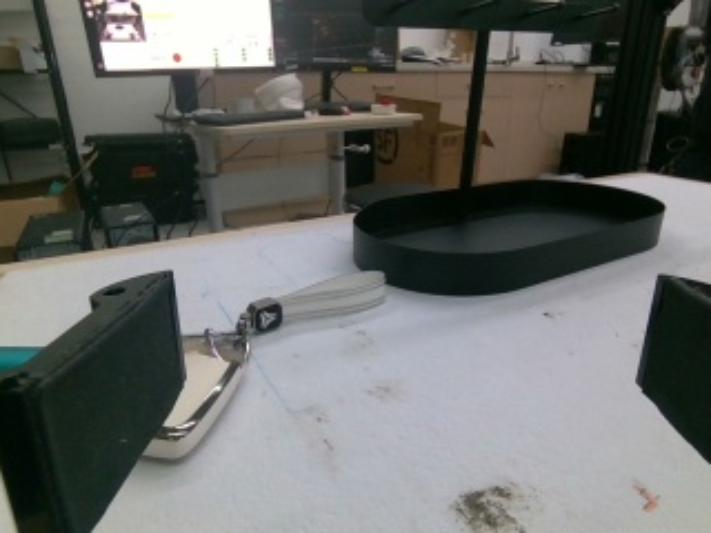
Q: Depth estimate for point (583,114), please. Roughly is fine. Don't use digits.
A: three hundred twenty-nine centimetres
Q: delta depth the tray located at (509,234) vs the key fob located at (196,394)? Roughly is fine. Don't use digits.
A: twenty-three centimetres
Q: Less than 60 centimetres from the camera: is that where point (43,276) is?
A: yes
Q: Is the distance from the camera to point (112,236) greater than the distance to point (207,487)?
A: yes
